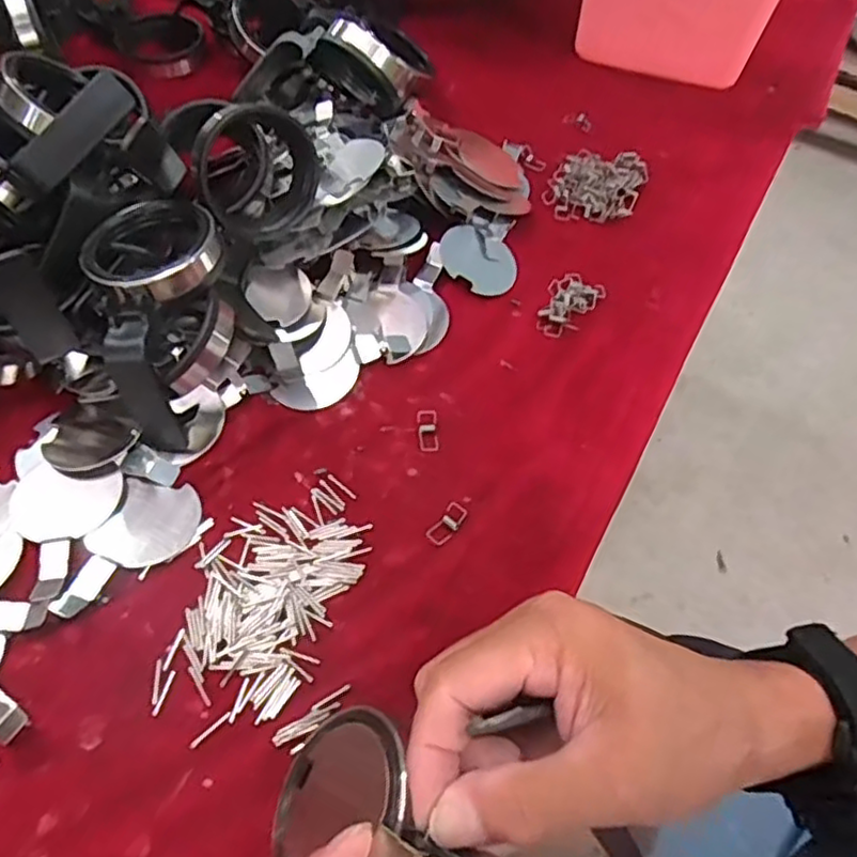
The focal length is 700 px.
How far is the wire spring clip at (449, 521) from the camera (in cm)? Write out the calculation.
Edges: (463, 505), (431, 544)
True size: about 2.6 cm
Apparent size = sqrt((463 - 431)^2 + (544 - 505)^2) = 50 px
Depth = focal length * true size / apparent size = 700 * 2.6 / 50 = 36.4 cm
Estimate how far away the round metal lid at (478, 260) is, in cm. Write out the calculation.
Edges: (442, 235), (513, 285)
True size: about 5.9 cm
Apparent size = sqrt((513 - 442)^2 + (285 - 235)^2) = 87 px
Depth = focal length * true size / apparent size = 700 * 5.9 / 87 = 47.5 cm
